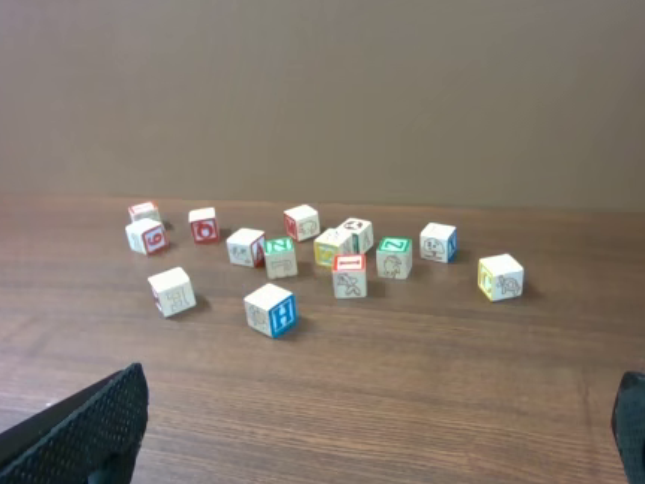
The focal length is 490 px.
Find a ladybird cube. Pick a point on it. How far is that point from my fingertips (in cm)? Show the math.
Where the fingertips would meet: at (379, 394), depth ≈ 9.5 cm
Ladybird cube: at (393, 254), depth ≈ 47.5 cm
Ahead = object depth - fingertip depth = 47.5 - 9.5 = 38.0 cm
Right of the fingertips ≈ 1.3 cm
Down from the fingertips ≈ 0.2 cm
Straight-line distance = sqrt(ahead^2 + right^2 + down^2) = sqrt(38.0^2 + 1.3^2 + 0.2^2) = 38.0 cm
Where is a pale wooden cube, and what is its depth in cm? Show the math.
Location: (170, 284)
Edge pixels: (166, 271), (179, 310)
Span in the image = sqrt((179 - 166)^2 + (310 - 271)^2) = 41 px
Physical span ≈ 3.9 cm
Distance = focal length * physical span / span in the image = 490 * 3.9 / 41 = 46.6 cm
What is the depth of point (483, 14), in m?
0.527
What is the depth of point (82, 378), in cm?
37.0
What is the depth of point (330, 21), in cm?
56.0
